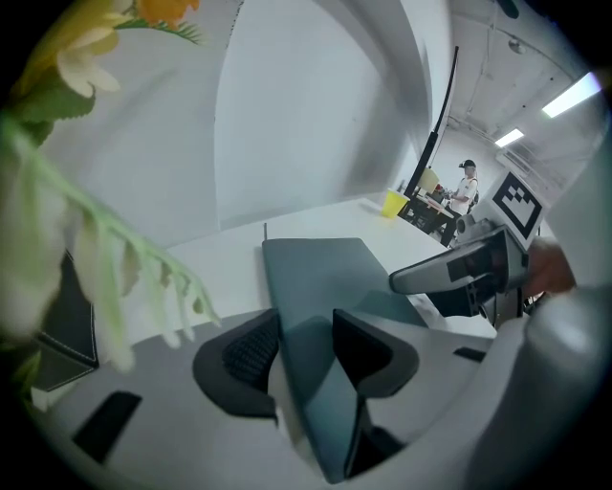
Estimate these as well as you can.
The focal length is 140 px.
Q: Is the distance from the camera to point (388, 154) smaller than the distance from the camera to point (188, 229)?
A: nope
Q: Say the depth of point (207, 233). Use centimeters.
A: 17.5
Q: Which one is more distant from the lens: point (213, 202) or point (368, 294)?
A: point (213, 202)
Q: How far would I have to move to get from point (251, 284) to point (388, 154) in a straight line? Use centimeters.
A: 125.2
Q: Taking depth into account, what's the distance between point (171, 206) and point (368, 294)? Use centimeters.
A: 22.4
Q: How far away from the viewer does point (251, 284) sit? Use centimeters.
A: 14.1
Q: distance camera point (171, 206)
Use centimeters.
A: 12.0
